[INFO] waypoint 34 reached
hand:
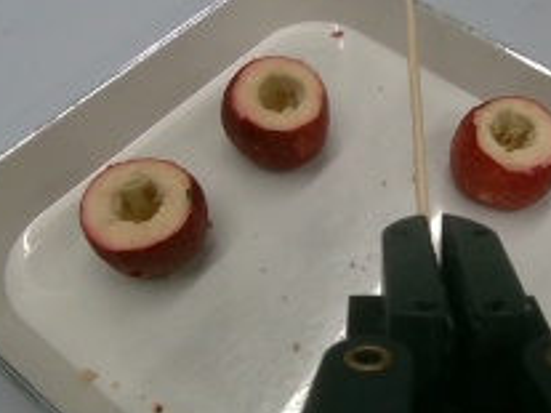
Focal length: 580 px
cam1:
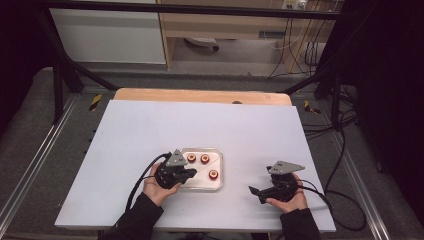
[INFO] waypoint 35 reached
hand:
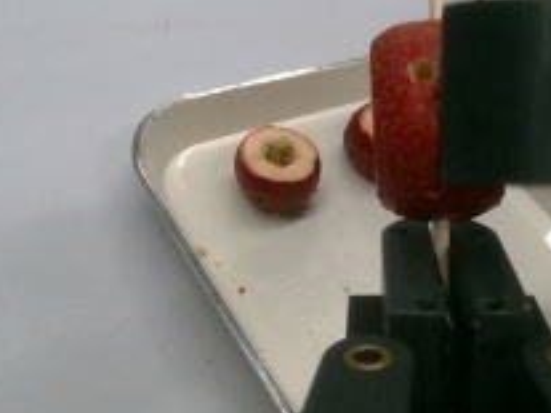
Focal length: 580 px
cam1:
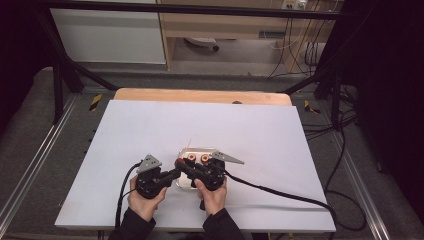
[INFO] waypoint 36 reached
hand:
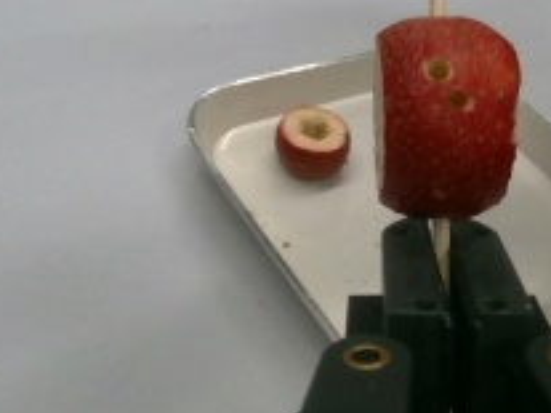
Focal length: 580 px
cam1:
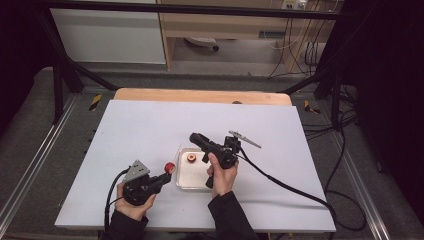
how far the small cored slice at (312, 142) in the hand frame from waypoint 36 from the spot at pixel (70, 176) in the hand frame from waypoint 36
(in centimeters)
Around 8.8 cm.
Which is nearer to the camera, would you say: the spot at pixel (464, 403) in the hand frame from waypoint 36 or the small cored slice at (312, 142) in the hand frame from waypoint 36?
The spot at pixel (464, 403) in the hand frame from waypoint 36.
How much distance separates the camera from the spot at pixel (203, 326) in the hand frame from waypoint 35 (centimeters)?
Around 17.7 cm.
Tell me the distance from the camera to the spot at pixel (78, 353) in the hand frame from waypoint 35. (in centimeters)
Around 16.8 cm.
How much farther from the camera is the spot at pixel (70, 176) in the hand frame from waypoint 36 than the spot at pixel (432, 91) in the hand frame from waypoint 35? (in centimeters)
14.7 cm.
